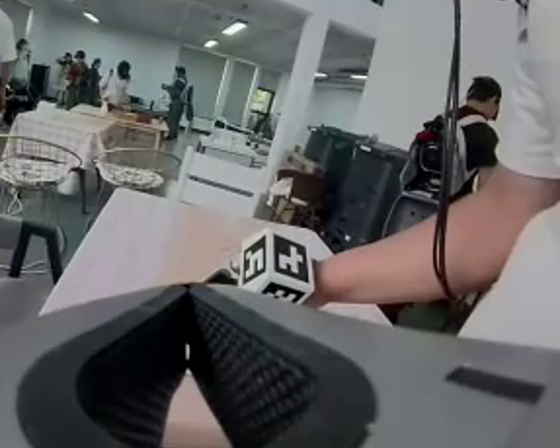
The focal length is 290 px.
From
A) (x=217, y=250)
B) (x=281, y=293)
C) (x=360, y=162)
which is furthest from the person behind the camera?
(x=360, y=162)

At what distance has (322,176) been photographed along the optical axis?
9.454 ft

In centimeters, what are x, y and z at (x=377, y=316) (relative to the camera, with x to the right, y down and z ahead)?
(23.3, 22.2, 73.7)

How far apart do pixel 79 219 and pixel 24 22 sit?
19.224 feet

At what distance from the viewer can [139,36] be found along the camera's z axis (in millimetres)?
4864

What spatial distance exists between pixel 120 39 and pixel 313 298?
22.106 ft

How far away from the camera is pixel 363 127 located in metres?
3.611

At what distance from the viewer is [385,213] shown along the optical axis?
2379 mm

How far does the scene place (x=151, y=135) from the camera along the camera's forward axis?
3541 mm

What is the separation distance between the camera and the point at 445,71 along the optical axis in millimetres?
2654

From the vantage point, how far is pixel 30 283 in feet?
2.407

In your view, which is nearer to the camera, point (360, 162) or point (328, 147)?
point (360, 162)

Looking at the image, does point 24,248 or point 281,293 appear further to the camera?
point 24,248

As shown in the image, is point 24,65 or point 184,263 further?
point 24,65

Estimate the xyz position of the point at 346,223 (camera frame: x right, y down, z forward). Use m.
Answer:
(0.561, 0.000, 2.620)

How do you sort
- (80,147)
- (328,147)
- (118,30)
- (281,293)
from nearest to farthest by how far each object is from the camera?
1. (281,293)
2. (80,147)
3. (328,147)
4. (118,30)

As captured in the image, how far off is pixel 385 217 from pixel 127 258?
214.9cm

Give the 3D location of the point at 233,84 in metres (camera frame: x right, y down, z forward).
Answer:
(-0.878, -2.889, 5.637)

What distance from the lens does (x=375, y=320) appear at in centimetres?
72.0

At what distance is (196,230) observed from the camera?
2.622 ft

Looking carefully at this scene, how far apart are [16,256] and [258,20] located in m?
4.742

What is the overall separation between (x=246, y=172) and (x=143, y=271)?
80.0 centimetres

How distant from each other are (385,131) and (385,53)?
1001 mm
